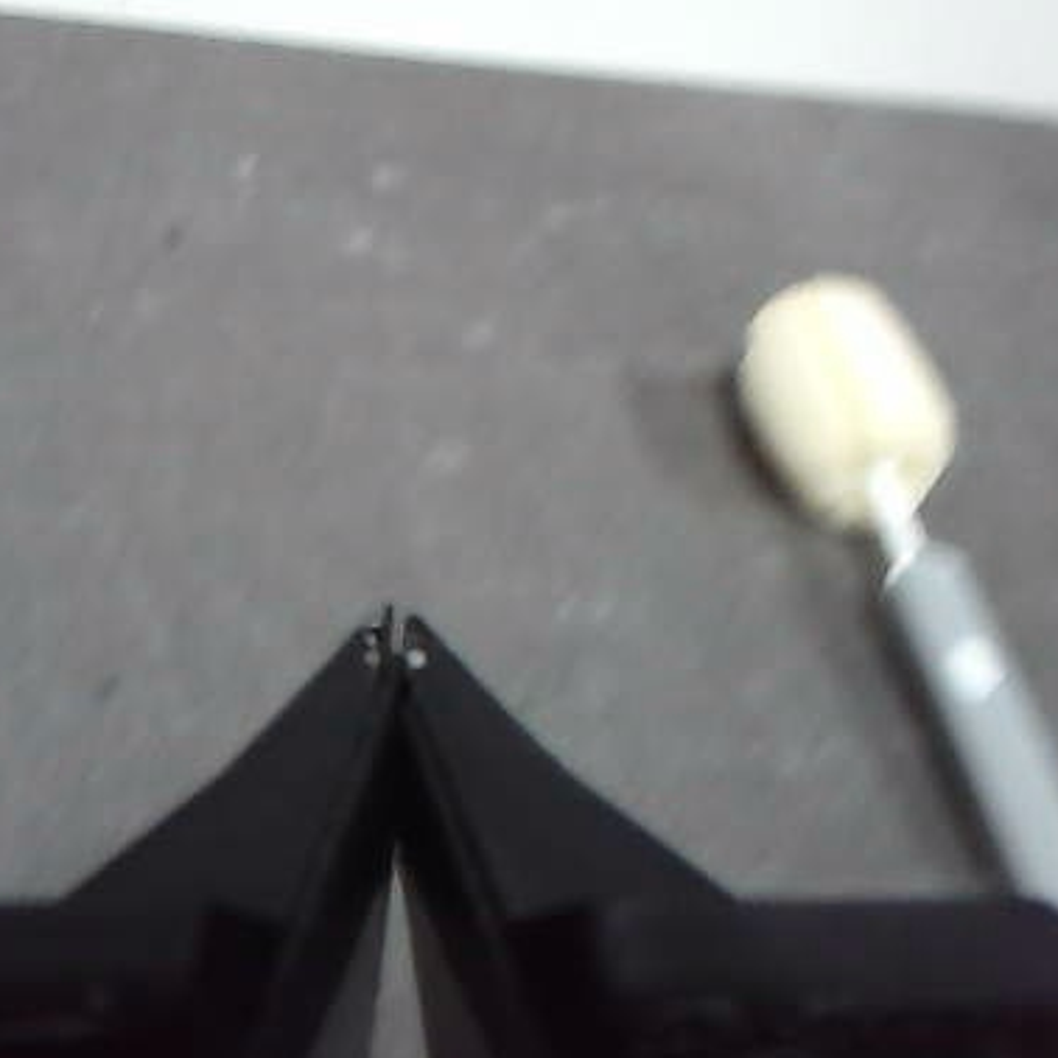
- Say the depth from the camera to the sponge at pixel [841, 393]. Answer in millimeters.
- approx. 387 millimeters
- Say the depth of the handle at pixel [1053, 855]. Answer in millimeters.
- approx. 287 millimeters
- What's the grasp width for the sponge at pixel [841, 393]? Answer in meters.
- approx. 0.061 meters
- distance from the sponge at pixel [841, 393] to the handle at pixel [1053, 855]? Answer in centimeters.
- approx. 14.5 centimeters
